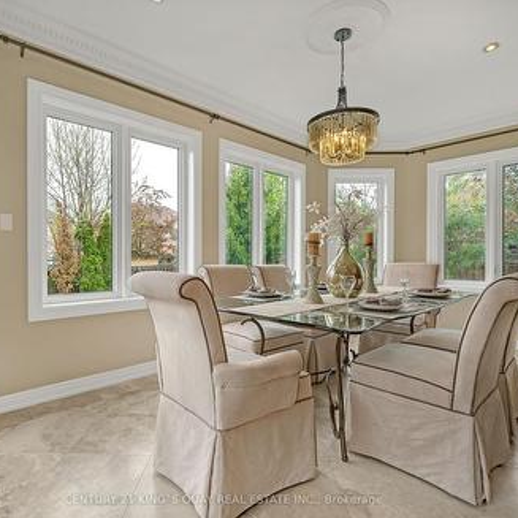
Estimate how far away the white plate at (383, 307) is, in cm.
193.6
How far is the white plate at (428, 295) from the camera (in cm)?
243.8
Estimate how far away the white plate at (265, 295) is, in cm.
244.3
